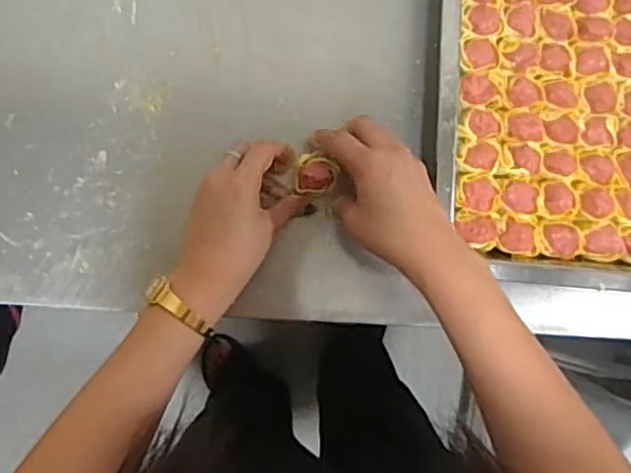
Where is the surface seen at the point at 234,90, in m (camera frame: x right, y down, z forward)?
(-0.071, -0.127, 0.512)

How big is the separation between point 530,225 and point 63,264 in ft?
1.202

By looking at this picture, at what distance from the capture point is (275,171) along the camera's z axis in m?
0.515

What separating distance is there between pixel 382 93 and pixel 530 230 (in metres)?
0.156

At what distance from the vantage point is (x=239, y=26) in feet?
1.670

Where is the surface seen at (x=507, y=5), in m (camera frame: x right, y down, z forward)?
(0.153, -0.191, 0.507)

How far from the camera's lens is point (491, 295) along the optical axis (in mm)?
408

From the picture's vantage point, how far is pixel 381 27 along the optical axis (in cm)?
52.5

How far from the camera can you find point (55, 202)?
1.612ft

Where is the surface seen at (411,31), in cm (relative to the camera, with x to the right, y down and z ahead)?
(8.1, -18.1, 53.5)

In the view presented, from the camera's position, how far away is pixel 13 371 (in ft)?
4.054

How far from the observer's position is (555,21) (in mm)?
510

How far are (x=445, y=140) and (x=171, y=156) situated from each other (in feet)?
0.719

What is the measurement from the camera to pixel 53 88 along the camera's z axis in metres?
0.488

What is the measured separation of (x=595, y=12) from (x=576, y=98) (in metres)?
0.074

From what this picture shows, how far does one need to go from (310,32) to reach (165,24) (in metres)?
0.126

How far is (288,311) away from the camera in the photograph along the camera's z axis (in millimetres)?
510

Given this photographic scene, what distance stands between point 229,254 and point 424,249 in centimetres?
13.0
